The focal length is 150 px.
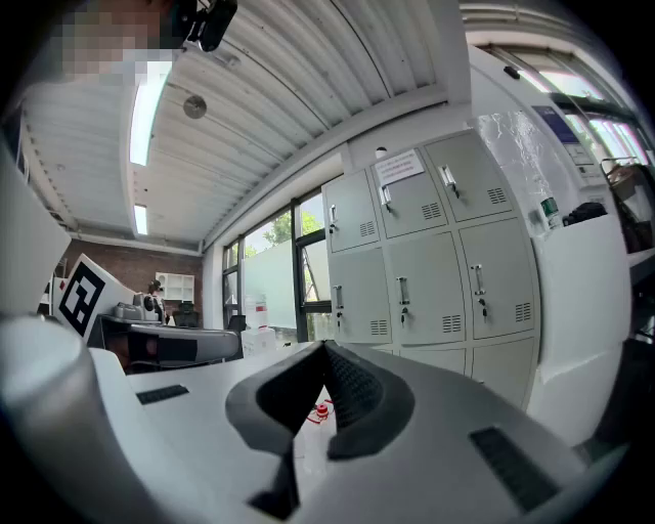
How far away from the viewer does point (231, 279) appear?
3048 millimetres

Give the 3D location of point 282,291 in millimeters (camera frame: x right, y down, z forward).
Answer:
(-609, 372, 2096)

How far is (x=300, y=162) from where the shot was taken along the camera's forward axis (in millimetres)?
1617

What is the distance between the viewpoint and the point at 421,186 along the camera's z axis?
577 millimetres

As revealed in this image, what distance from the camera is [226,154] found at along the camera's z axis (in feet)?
4.805

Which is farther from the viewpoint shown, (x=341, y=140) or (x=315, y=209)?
(x=315, y=209)

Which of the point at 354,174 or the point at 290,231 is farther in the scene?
the point at 290,231

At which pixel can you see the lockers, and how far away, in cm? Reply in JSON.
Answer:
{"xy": [430, 255], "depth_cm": 54.0}

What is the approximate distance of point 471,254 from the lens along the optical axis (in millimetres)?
449

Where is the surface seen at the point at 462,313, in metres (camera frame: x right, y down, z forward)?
(0.493, 0.179, 0.444)

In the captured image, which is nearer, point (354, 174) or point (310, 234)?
point (354, 174)

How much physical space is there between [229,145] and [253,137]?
12.14 inches

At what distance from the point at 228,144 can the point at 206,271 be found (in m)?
3.180

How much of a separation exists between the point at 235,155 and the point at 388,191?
1937 mm

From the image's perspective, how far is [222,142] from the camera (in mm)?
1296

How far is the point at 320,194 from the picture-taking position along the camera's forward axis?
1.918m

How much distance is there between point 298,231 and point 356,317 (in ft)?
5.139

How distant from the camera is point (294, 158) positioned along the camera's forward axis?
1.672 meters
